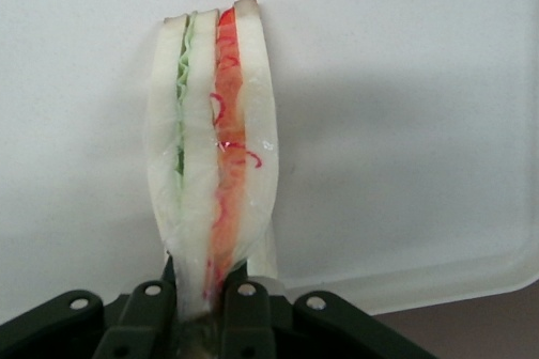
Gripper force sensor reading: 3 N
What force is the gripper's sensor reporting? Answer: The gripper's force sensor reports 3 N.
Tell which is farther away: the tray near <412, 25> or the sandwich near <213, 151>. Answer: tray
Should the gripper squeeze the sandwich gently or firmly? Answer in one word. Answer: Gently
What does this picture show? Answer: A black gripper is at a wrapped white-bread sandwich with green and reddish-orange fillings, with a white tray-like surface behind it.
To grasp the sandwich near <213, 151>, what opening width is needed (cm)? Answer: 4.7
